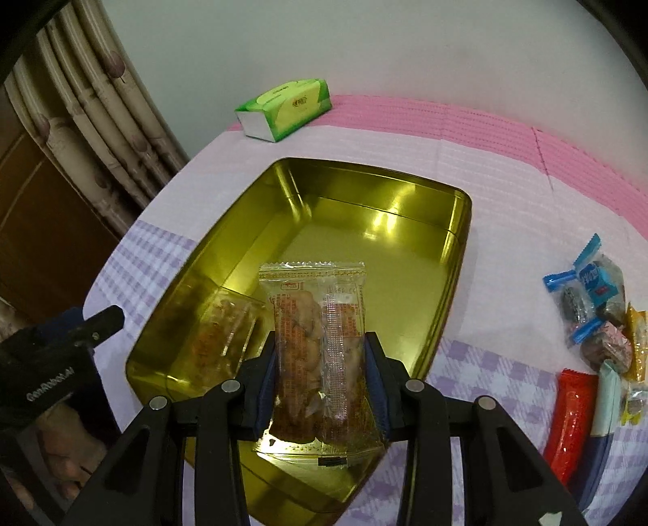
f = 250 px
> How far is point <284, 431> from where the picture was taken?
The depth is 0.092 meters.
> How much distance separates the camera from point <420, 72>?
That's 0.292 meters.
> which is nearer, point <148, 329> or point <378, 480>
Point <378, 480> is nearer.
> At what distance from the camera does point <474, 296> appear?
About 0.158 meters from the camera.
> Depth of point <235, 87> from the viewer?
Estimated at 0.473 meters.
